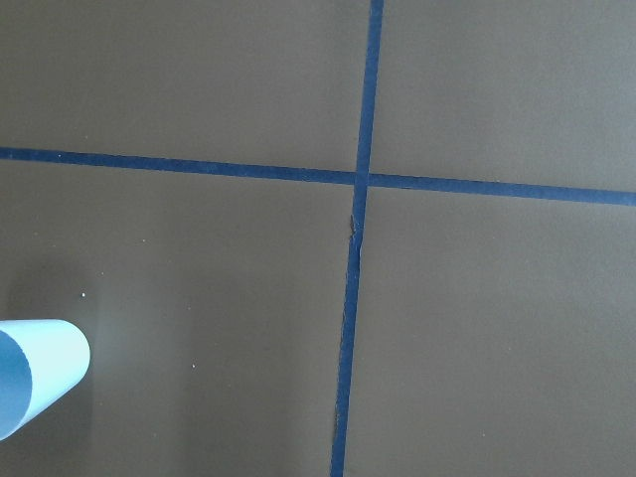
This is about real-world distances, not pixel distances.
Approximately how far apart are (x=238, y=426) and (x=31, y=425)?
0.170 m

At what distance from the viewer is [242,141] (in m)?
0.364

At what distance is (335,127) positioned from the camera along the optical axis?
360 millimetres

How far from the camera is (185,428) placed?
363mm

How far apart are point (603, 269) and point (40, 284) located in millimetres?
442

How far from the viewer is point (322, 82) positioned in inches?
14.21

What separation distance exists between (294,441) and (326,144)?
233mm

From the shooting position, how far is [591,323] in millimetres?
347

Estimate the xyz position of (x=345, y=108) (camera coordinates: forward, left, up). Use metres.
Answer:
(0.360, -0.020, 0.100)

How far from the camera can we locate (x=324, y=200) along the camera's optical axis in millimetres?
359

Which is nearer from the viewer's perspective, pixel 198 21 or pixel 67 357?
pixel 67 357

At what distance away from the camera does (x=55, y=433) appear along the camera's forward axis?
369 mm

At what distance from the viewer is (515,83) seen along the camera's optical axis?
1.157 ft

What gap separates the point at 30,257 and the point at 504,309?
0.378 metres

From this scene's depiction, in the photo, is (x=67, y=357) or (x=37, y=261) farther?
(x=37, y=261)

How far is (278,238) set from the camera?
361 mm

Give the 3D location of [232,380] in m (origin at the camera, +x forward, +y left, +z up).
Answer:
(0.361, 0.069, -0.113)

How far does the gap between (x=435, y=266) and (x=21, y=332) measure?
29.2 centimetres

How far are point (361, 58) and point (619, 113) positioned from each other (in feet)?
0.660

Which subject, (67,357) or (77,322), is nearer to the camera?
(67,357)

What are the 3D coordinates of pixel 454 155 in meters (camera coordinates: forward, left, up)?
(0.354, -0.104, 0.063)
